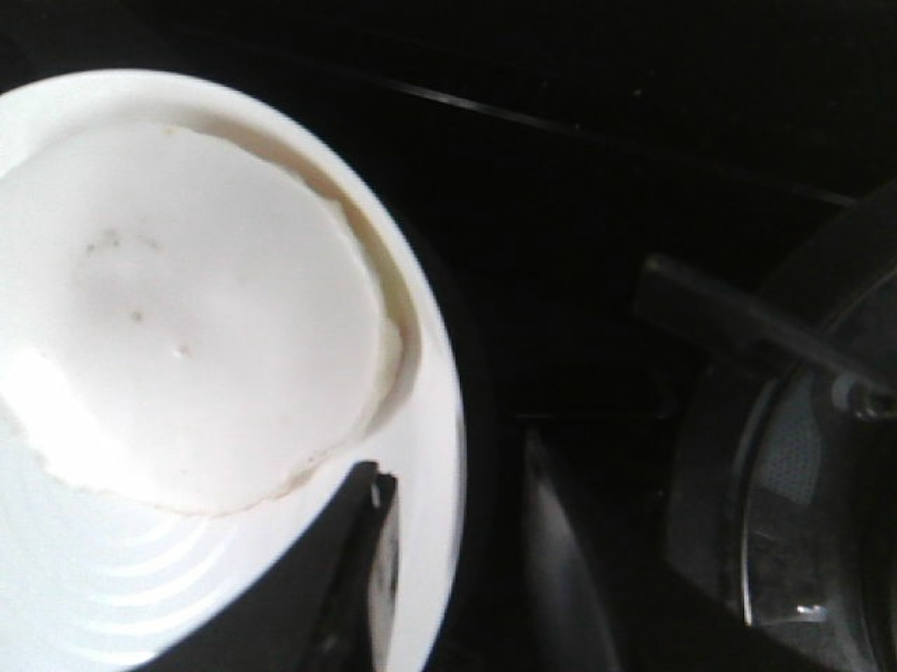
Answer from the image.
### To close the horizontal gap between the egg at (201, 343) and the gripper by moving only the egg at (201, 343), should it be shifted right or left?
right

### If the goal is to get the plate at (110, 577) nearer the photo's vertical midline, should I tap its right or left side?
left

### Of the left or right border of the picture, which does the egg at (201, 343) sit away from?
right

